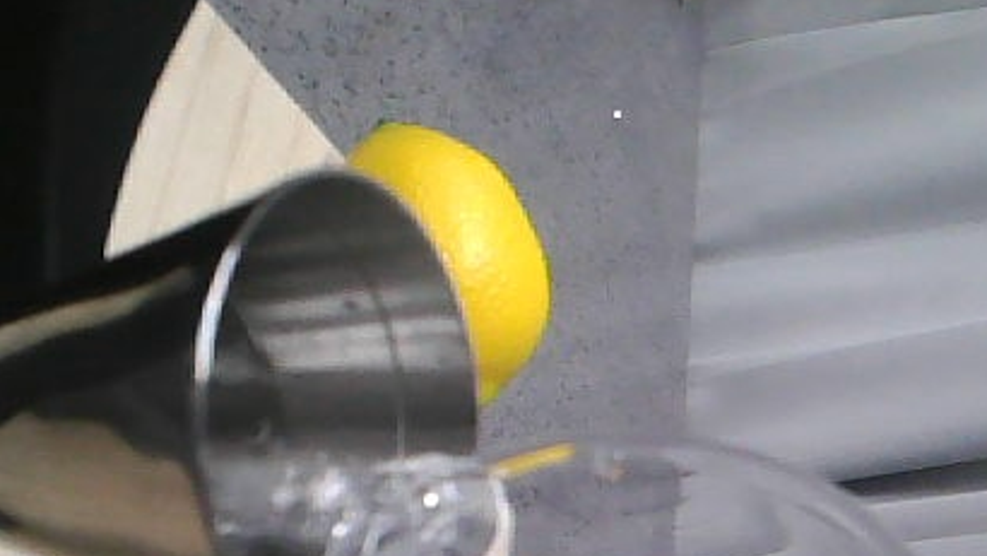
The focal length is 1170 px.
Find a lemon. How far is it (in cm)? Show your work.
Position in the image: (456, 191)
Edges: (404, 123), (531, 356)
Size in the image = √((531 − 404)² + (356 − 123)²) = 265 px
True size ≈ 7.8 cm
Depth = focal length × true size / size in the image = 1170 × 7.8 / 265 = 34.4 cm
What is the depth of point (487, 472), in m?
0.08
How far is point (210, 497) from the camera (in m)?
0.10
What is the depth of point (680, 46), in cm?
83.2
